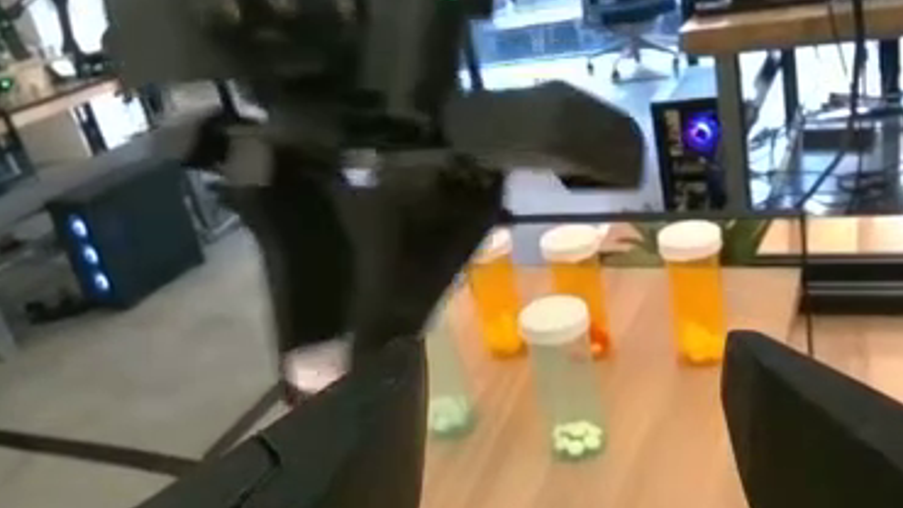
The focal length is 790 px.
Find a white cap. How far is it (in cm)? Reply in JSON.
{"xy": [555, 318], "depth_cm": 29.4}
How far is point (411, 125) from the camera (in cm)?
23.8
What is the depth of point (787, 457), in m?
0.086
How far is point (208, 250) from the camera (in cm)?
361.9
